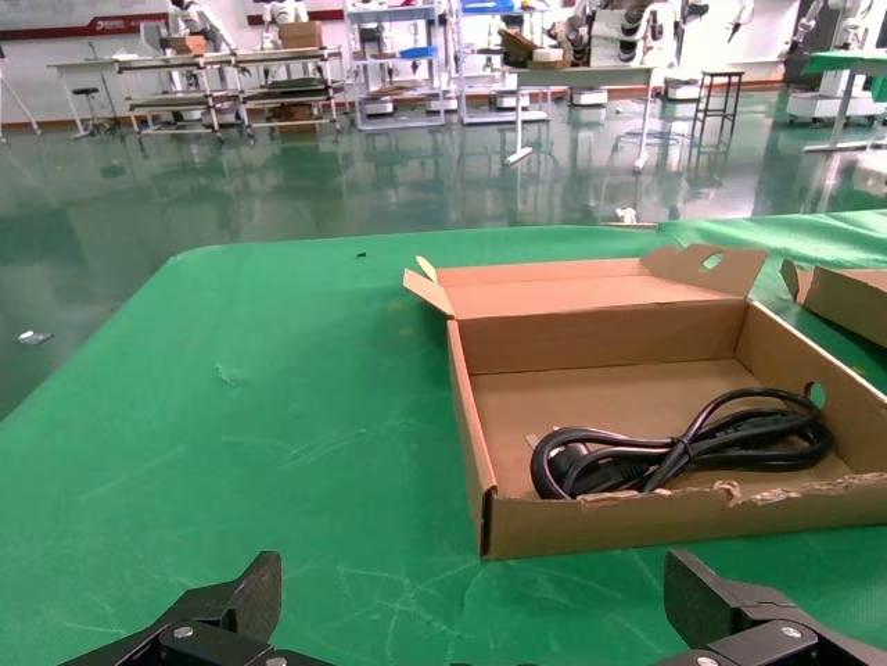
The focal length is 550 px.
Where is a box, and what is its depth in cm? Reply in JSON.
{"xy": [617, 346], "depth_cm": 44.0}
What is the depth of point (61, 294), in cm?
229.4
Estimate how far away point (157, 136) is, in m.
4.87
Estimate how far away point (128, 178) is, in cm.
381.2
